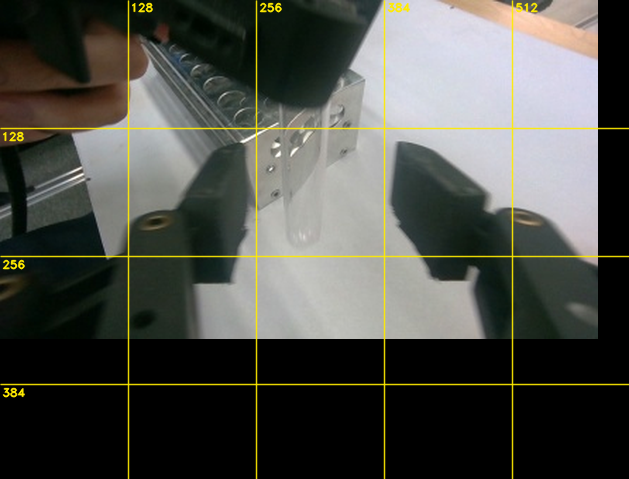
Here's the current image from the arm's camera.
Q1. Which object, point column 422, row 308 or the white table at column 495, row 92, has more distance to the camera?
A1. white table at column 495, row 92

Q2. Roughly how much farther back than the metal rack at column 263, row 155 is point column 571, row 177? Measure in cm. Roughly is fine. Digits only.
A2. 4

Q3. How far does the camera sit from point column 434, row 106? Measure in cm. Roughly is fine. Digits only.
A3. 30

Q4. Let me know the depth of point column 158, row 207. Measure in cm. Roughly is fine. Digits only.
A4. 25

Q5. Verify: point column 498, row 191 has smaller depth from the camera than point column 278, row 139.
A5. nope

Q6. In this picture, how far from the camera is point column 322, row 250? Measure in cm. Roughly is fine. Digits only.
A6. 22

